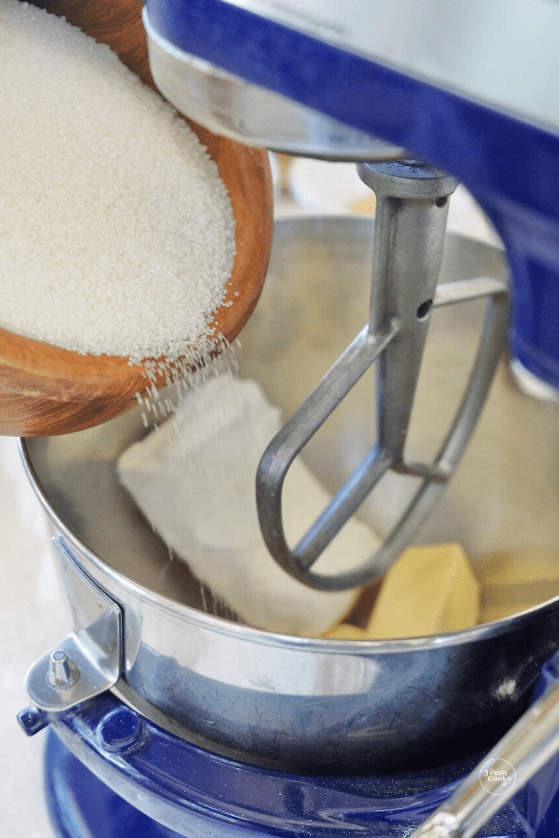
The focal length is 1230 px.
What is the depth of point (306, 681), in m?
0.334
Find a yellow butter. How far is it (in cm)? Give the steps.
Pixel: (426, 594)
Edge pixels: (366, 629), (470, 568)
Size in the image = sqrt((470 - 366)**2 + (629 - 568)**2) = 121 px
True size ~ 4.5 cm
Distance = focal length * true size / size in the image = 1230 * 4.5 / 121 = 45.7 cm
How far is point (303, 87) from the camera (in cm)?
28.4
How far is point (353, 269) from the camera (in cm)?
46.6
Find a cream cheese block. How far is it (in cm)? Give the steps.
Pixel: (224, 508)
Edge pixels: (173, 417), (324, 628)
Size in the image = sqrt((324 - 173)**2 + (628 - 417)**2) = 259 px
True size ~ 9.7 cm
Distance = focal length * true size / size in the image = 1230 * 9.7 / 259 = 46.1 cm
